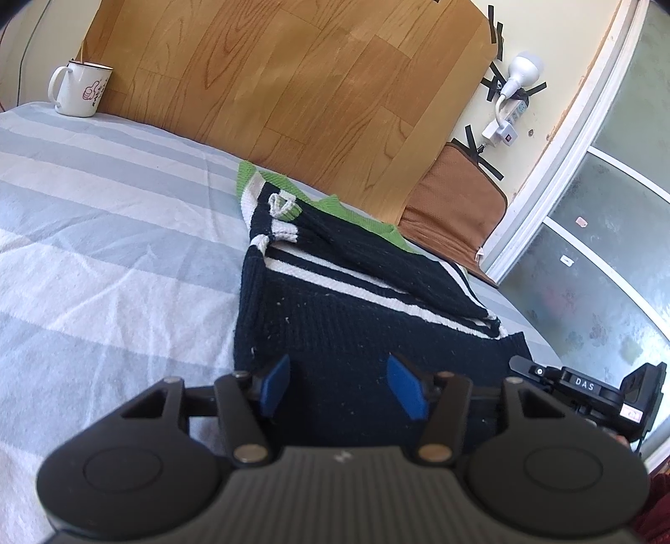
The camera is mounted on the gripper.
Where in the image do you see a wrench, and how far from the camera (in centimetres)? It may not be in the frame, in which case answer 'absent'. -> absent
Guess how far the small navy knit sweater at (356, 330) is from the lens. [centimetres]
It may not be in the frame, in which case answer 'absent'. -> about 21.1cm
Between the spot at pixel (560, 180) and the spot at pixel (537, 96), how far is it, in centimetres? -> about 25.2cm
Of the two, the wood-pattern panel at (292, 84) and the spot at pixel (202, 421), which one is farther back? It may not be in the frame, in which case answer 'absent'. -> the wood-pattern panel at (292, 84)
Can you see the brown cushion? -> yes
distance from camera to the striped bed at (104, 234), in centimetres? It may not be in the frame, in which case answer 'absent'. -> about 16.1cm
